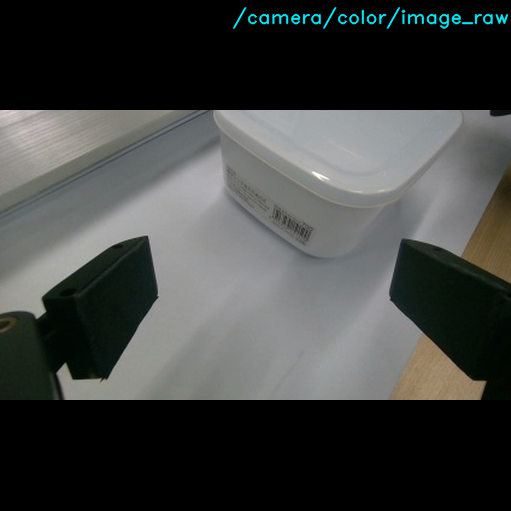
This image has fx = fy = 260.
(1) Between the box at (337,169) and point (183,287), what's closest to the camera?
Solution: The box at (337,169)
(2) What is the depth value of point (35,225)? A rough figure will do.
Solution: Approximately 17 centimeters
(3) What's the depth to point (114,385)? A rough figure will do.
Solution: Approximately 12 centimeters
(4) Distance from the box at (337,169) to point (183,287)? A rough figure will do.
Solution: Approximately 10 centimeters
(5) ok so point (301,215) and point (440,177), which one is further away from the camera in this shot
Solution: Point (440,177)
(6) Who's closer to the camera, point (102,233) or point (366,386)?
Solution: Point (366,386)
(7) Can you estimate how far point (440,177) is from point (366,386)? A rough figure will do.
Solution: Approximately 19 centimeters
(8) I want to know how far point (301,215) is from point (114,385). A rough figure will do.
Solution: Approximately 12 centimeters
